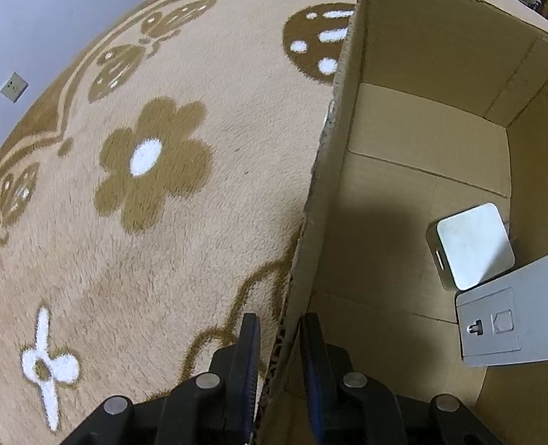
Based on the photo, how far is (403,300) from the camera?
0.172 meters

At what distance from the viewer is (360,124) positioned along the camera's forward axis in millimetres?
206

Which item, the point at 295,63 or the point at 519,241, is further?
the point at 295,63

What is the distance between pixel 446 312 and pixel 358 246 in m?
0.074

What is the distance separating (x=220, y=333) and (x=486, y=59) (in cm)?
25.1

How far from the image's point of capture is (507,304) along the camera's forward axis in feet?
0.377

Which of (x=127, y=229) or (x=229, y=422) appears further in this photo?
(x=127, y=229)

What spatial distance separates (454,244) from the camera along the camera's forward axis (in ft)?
0.516

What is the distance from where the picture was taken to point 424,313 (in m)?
0.168

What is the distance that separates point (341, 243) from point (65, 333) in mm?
231

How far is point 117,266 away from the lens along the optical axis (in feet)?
0.675

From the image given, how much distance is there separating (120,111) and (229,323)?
0.742 ft

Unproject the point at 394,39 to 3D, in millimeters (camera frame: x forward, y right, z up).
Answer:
(159, 76, 121)

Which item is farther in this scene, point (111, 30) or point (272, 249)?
point (111, 30)

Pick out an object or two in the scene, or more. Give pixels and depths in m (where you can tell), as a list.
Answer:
- flat white panel (539, 302)
- cardboard box (441, 87): 0.185 m
- flowery rug (146, 170): 0.227 m
- small white square gadget (473, 251): 0.154 m

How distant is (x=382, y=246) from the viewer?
0.600 feet

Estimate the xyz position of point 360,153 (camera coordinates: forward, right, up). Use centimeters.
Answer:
(20.0, 6.0, 4.8)

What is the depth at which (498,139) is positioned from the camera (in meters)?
0.189
